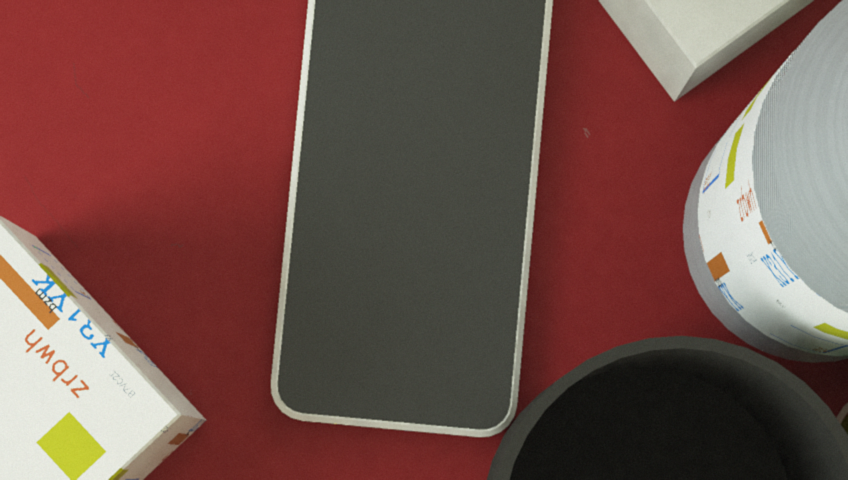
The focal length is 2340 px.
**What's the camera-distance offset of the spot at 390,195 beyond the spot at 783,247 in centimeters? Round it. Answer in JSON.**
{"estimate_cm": 15}

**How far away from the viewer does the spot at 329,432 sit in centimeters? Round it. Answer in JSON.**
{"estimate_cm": 67}

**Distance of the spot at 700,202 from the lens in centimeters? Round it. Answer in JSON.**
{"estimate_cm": 63}

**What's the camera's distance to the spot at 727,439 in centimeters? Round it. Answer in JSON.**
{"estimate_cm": 67}

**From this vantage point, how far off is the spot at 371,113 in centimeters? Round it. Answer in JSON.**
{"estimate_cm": 67}

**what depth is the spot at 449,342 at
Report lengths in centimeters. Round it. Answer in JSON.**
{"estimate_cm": 67}

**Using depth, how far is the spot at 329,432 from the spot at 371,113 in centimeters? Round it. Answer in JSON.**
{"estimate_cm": 9}

